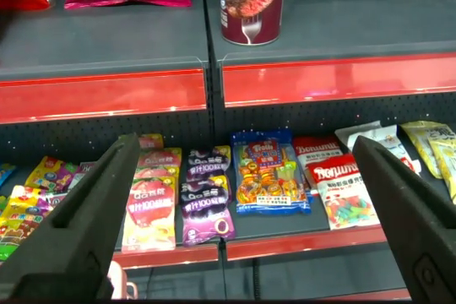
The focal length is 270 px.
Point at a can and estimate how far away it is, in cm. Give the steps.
Location: (249, 16)
Edges: (221, 22), (280, 22)
Size in the image = 280 - 221 = 59 px
Actual size: about 6.1 cm
Depth = focal length * actual size / size in the image = 270 * 6.1 / 59 = 27.9 cm
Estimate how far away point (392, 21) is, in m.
0.31
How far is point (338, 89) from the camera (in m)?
0.27
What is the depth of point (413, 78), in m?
0.27
